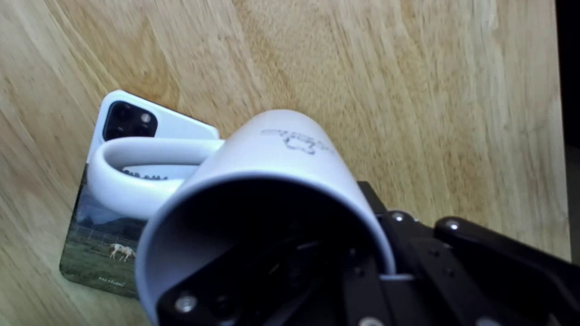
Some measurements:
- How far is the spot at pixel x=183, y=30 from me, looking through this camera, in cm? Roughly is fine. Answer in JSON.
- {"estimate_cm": 20}
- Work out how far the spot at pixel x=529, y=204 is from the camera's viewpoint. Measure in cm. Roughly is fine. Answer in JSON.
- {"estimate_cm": 25}
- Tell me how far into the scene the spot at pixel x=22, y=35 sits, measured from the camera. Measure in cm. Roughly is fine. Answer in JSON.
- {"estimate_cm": 20}
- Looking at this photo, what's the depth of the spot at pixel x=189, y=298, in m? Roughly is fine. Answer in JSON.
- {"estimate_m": 0.09}
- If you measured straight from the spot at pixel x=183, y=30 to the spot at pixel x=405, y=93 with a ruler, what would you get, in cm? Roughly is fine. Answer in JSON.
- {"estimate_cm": 15}
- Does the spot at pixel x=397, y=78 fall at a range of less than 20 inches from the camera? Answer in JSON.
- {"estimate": true}
